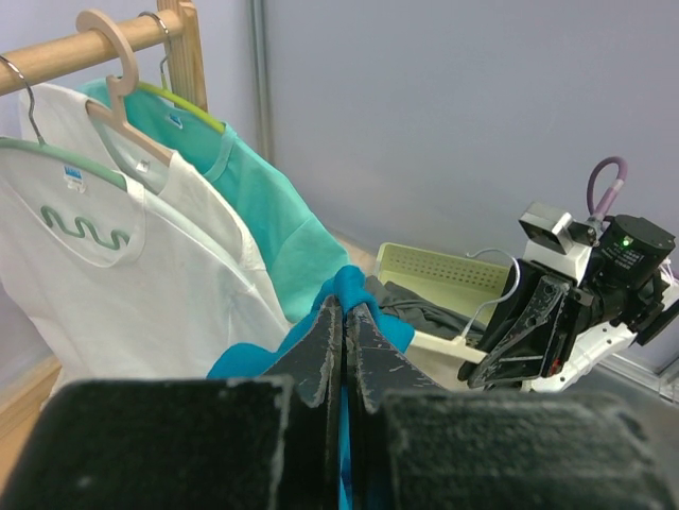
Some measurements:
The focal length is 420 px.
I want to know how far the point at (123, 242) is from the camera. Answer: 44.0 centimeters
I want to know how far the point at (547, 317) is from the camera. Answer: 37.4 centimeters
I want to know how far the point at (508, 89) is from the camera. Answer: 69.6 centimeters
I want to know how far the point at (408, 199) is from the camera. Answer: 93.1 centimeters
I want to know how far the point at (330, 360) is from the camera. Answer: 9.0 centimeters
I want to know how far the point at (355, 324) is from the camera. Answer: 11.5 centimeters
